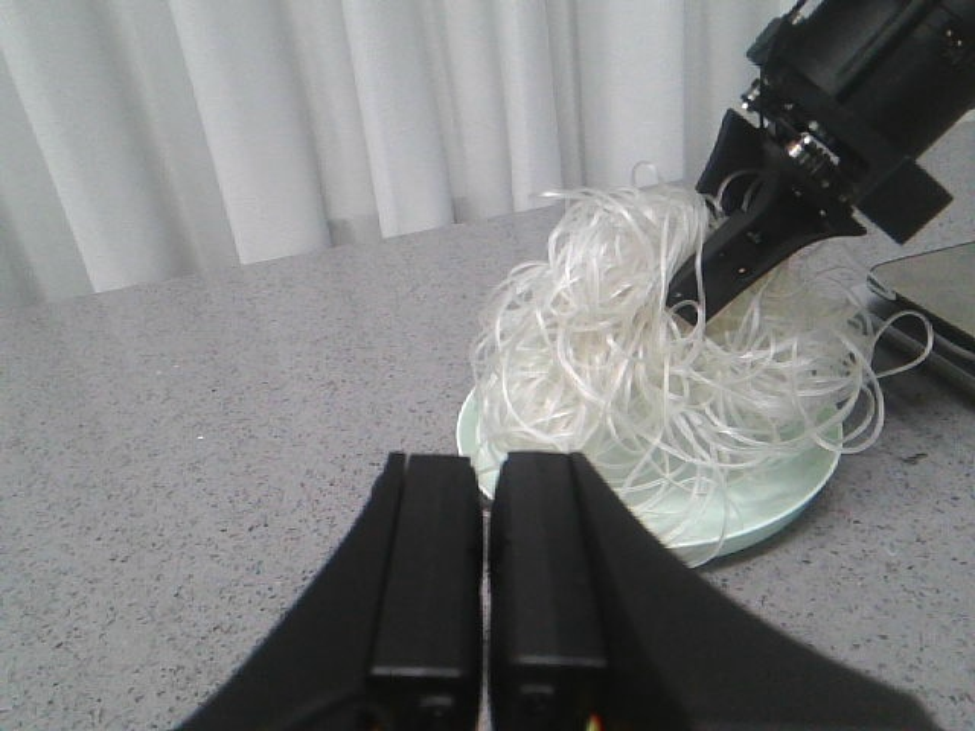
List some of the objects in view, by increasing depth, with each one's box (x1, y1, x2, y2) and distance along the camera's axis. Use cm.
- light green plate: [456, 393, 839, 559], 32.1 cm
- silver laptop: [868, 242, 975, 394], 41.1 cm
- white curtain: [0, 0, 791, 306], 66.0 cm

